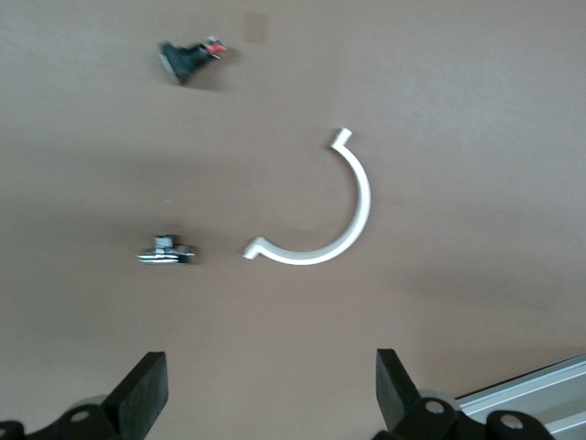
How far is the white C-shaped strip at pixel (x=357, y=221) beyond where the jaws currently end, along the gripper axis?
=> 277 mm
what in-plane offset gets the end effector aligned with the white C-shaped strip at pixel (x=357, y=221) in the wrist cam view
=> Right by 86 mm; up by 41 mm
